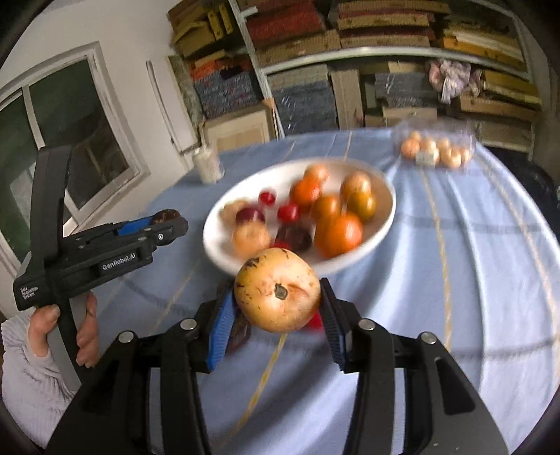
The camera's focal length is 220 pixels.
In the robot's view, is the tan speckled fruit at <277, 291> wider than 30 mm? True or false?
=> True.
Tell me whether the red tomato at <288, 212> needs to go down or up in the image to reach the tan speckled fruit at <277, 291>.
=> Down.
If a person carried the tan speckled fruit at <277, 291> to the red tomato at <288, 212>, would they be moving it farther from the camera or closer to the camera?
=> Farther.
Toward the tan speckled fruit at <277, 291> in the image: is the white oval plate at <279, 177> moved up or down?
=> Down.
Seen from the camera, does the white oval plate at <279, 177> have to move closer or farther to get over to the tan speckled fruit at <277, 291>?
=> Closer.
